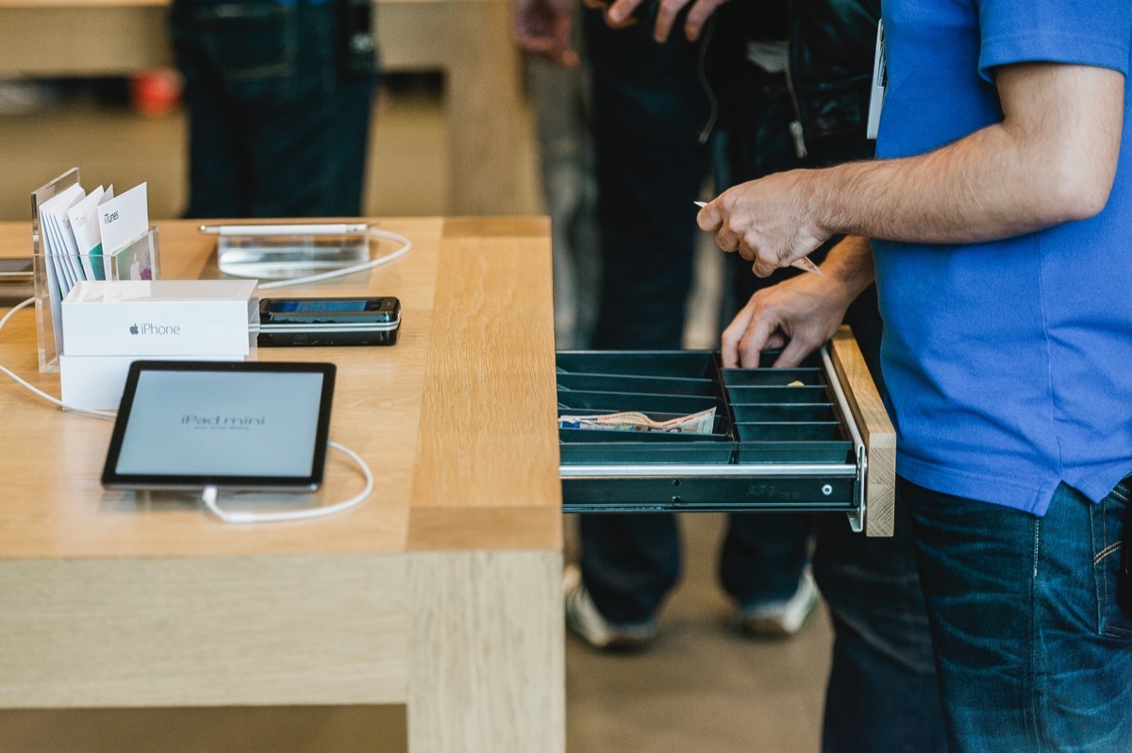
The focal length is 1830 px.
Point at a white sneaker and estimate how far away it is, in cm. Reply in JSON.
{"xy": [596, 622], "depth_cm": 251.0}
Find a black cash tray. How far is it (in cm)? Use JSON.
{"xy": [720, 464], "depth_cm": 147.6}
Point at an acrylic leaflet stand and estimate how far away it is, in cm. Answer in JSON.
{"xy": [52, 262], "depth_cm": 150.4}
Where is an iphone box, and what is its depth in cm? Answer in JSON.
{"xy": [149, 329], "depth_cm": 143.5}
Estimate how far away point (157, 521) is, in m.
1.302
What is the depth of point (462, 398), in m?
1.487
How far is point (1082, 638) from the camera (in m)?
1.466
